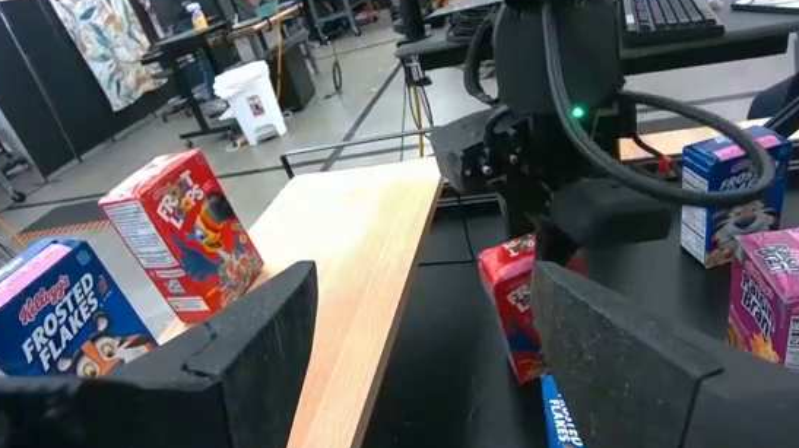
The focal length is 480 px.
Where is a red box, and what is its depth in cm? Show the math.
Position in the image: (168, 210)
Opposite edges: (142, 265), (230, 205)
Span in pixels = sqrt((230 - 142)^2 + (265 - 205)^2) = 107 px
Real span ≈ 7.9 cm
Distance = focal length * real span / span in pixels = 480 * 7.9 / 107 = 35.4 cm
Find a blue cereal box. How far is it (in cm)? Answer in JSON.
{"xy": [43, 320], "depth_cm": 24.2}
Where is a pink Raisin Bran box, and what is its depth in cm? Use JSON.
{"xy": [789, 275], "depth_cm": 28.8}
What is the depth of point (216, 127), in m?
4.14
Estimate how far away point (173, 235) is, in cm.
33.5
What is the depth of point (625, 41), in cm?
89.3
